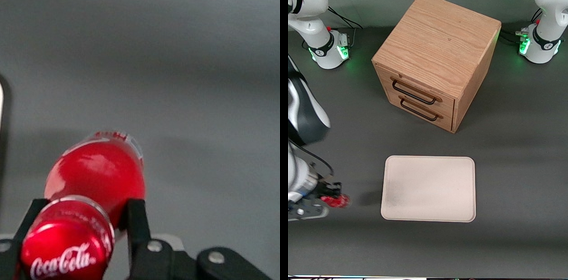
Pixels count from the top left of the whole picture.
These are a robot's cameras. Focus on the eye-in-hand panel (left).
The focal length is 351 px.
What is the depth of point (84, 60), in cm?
41.4
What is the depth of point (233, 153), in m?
0.419
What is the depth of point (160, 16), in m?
0.413
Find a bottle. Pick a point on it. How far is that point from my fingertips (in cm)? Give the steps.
Where the fingertips would meet: at (82, 219), depth ~ 15.5 cm
Bottle: at (91, 185), depth ~ 14.5 cm
Forward = object depth - fingertip depth = 14.5 - 15.5 = -1.0 cm
Right of the fingertips ~ 0.4 cm
Down from the fingertips ~ -1.8 cm
Distance = sqrt(forward**2 + right**2 + down**2) = sqrt((-1.0)**2 + 0.4**2 + (-1.8)**2) = 2.1 cm
